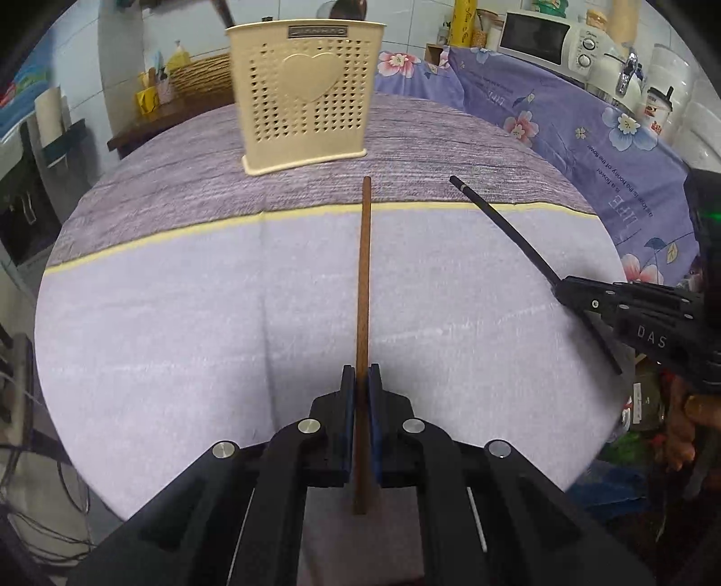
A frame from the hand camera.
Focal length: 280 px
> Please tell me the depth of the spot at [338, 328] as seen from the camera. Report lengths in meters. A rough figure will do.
0.15 m.
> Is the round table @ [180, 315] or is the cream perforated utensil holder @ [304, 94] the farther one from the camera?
Probably the cream perforated utensil holder.
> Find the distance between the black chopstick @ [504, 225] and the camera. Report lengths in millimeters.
Looks like 215 mm.
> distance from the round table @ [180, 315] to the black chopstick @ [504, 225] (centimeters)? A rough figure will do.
I get 26 cm.
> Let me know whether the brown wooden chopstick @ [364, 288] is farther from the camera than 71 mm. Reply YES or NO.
YES
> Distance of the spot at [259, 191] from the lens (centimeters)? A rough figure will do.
Approximately 22 cm.
